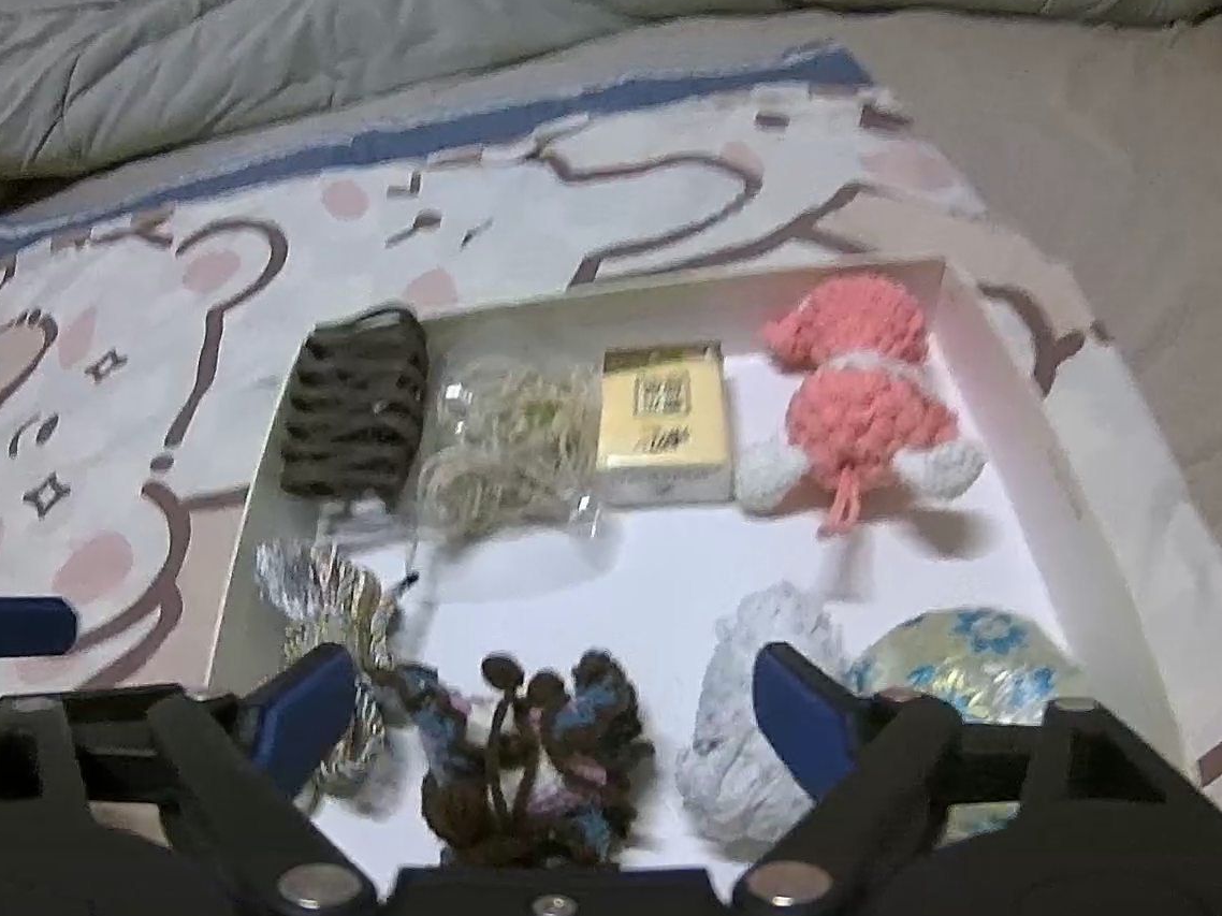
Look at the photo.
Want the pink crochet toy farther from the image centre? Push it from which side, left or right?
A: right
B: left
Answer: B
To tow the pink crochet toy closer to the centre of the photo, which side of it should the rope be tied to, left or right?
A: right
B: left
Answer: B
